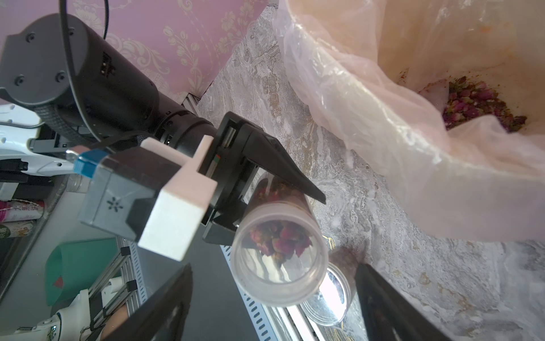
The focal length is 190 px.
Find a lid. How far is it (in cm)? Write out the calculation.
Position in the image: (326, 307)
Endpoints: (314, 321), (345, 278)
Apparent size = sqrt((345 - 314)^2 + (321 - 278)^2) = 53 px
Physical size: about 6.8 cm
Depth = focal length * physical size / apparent size = 190 * 6.8 / 53 = 24.4 cm
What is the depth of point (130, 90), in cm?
14.5
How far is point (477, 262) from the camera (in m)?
0.25
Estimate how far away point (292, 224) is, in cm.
10.7
